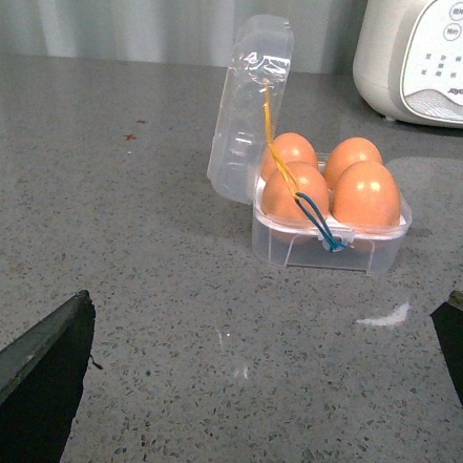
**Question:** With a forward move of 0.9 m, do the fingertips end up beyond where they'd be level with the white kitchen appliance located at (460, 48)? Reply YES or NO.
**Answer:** YES.

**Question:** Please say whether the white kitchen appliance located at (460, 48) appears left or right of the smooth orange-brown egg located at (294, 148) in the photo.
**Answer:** Right.

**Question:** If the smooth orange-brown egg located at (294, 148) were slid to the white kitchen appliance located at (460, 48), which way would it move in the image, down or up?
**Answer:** Up.

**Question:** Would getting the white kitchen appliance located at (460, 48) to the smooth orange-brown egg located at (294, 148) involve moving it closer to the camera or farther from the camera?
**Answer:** Closer.

